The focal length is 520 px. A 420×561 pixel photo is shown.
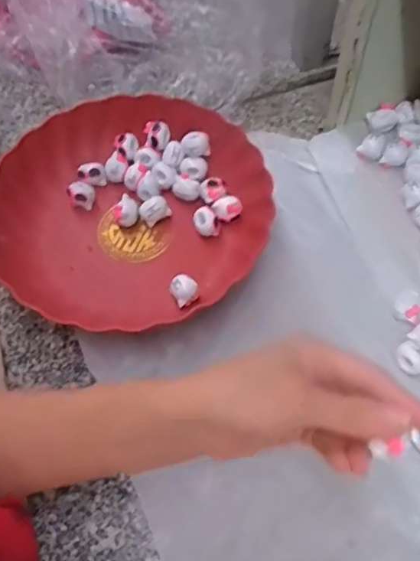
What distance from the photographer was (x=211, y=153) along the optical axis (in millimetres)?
511

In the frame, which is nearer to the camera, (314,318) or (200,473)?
(200,473)

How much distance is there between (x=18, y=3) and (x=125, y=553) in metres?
0.488

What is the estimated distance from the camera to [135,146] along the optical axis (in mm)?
522

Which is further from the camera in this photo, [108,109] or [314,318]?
[108,109]

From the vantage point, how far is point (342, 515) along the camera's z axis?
1.177 feet

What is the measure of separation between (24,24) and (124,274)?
0.261 m

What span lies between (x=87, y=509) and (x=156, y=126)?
0.349m

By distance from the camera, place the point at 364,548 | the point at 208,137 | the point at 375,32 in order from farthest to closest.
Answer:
the point at 208,137 → the point at 375,32 → the point at 364,548

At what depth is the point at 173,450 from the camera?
0.290 m

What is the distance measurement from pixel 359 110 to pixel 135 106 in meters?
0.213

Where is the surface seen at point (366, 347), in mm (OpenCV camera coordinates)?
(132, 57, 441)

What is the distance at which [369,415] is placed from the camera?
25.8 cm

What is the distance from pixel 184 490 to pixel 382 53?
15.49 inches

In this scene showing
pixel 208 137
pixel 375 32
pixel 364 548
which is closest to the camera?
pixel 364 548

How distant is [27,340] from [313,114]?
368 millimetres

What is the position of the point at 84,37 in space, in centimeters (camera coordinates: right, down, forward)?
(-12.9, -24.8, 55.6)

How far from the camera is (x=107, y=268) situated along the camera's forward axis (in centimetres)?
47.0

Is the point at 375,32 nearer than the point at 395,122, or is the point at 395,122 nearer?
the point at 375,32

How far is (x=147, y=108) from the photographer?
51.8 cm

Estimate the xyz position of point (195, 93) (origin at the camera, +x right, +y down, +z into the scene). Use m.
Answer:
(-0.016, -0.198, 0.577)

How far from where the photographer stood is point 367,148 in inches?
19.48

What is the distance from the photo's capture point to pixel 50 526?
36.2 cm
